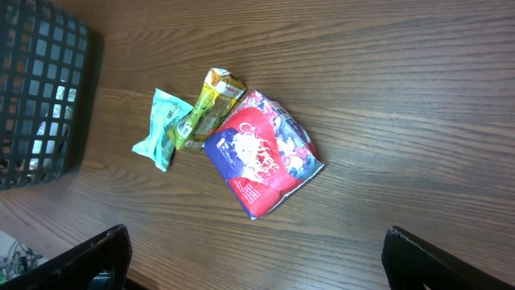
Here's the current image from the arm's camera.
1. With the camera held level facing north, which way from centre lies the teal packet located at 170,108, west or east?
west
2. Which way does the teal packet located at 170,108 travel if it's shoved inward, toward the photo's middle, right or left?
right
